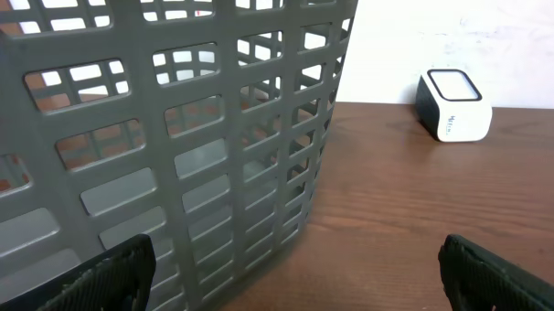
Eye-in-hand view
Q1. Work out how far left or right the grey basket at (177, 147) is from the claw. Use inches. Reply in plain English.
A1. From here, 1.9 inches left.

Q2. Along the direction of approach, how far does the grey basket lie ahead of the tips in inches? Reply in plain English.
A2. Approx. 1.7 inches.

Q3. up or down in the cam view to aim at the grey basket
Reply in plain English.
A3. I'd say up.

